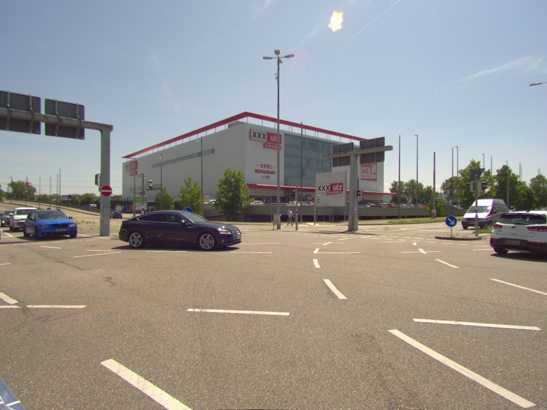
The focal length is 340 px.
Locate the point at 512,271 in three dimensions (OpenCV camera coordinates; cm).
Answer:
(575, 155, 855)

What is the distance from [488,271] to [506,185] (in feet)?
264

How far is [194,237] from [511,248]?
32.7ft

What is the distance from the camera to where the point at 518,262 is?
9923 millimetres

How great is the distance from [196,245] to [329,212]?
138 ft

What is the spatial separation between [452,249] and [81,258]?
42.3 feet

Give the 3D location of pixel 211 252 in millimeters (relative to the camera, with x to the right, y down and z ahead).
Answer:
(-2076, 1556, 11347)

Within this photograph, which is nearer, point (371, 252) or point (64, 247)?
point (371, 252)

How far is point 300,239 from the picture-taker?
18.1 m

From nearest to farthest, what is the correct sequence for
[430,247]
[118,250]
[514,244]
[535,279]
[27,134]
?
[535,279] < [514,244] < [118,250] < [430,247] < [27,134]

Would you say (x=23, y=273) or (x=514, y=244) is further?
(x=514, y=244)

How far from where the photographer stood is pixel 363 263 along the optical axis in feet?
30.9

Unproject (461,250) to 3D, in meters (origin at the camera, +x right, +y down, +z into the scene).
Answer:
(6.71, 1.60, 12.56)

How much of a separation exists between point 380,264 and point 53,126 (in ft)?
55.0

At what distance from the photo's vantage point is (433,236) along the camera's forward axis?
21.0 meters

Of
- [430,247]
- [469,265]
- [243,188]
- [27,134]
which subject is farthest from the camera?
[243,188]

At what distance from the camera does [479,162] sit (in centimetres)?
6538

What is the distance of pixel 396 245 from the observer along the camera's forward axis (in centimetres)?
1482

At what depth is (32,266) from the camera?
8523 mm

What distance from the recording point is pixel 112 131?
1789cm

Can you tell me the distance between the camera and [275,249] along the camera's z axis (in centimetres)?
1273

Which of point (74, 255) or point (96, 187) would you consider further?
point (96, 187)

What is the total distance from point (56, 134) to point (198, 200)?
143 feet
